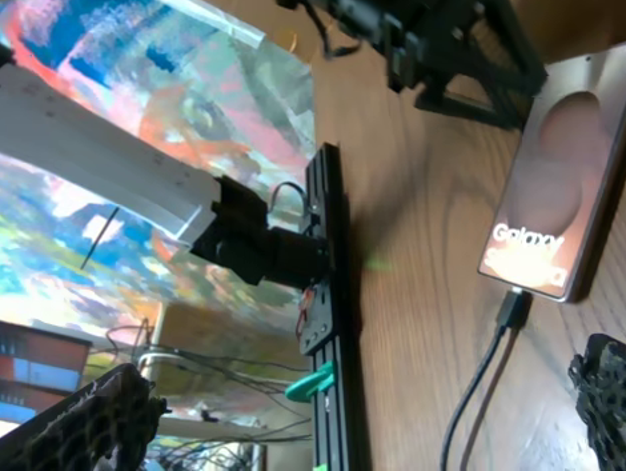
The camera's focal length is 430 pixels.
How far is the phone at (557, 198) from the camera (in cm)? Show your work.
Actual span ≈ 15.7 cm
Edge pixels: (527, 290), (606, 51)
Span in the image = √((606 - 527)² + (290 - 51)²) = 252 px
Distance = focal length × actual span / span in the image = 430 × 15.7 / 252 = 26.8 cm
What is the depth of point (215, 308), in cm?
166.6
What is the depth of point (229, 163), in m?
1.134
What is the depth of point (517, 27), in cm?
26.3
